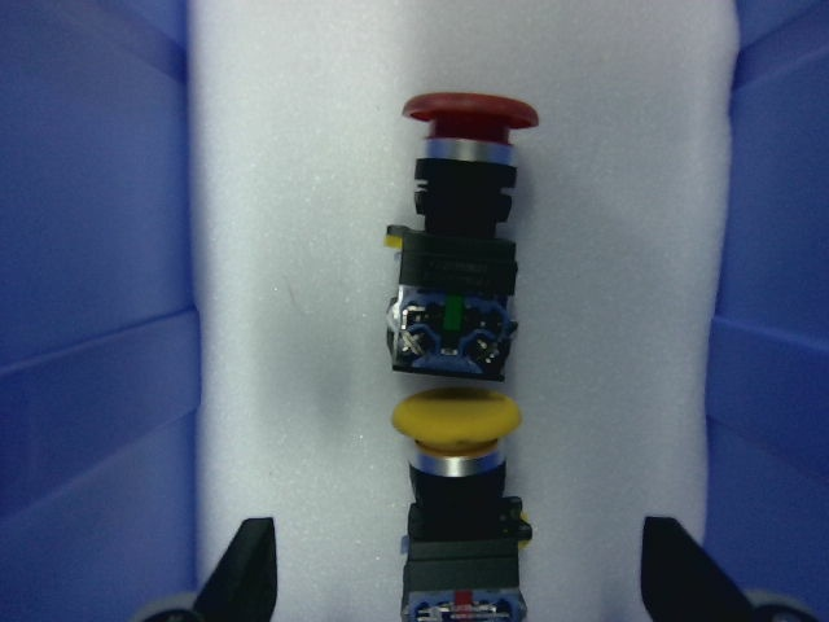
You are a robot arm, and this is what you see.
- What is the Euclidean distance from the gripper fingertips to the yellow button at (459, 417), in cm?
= 3.1
